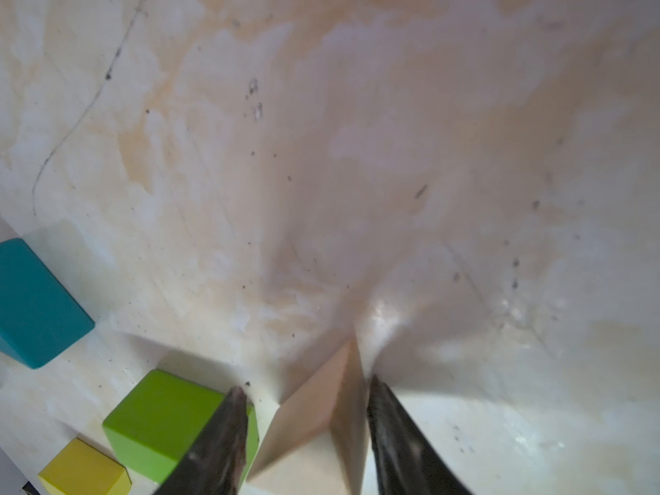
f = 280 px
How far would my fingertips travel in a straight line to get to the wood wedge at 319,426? 1.8 centimeters
